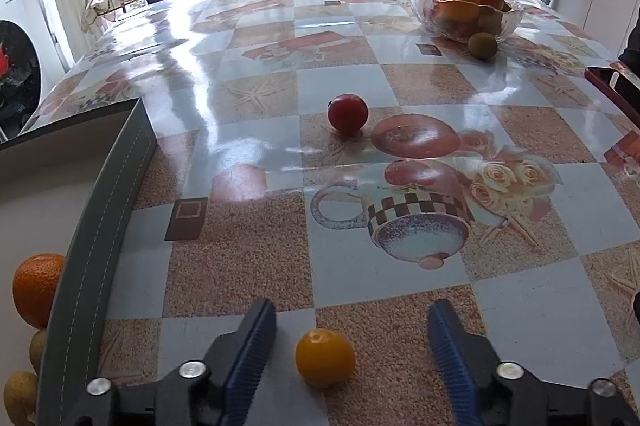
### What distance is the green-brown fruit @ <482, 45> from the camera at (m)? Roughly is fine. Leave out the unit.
0.26

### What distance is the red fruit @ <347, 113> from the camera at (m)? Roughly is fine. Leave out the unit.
0.18

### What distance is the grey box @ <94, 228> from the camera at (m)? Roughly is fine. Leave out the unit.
0.12

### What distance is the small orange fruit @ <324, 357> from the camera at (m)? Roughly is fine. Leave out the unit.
0.10

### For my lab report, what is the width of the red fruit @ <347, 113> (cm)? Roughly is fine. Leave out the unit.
2

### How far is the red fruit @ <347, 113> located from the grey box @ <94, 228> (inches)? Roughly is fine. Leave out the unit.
6

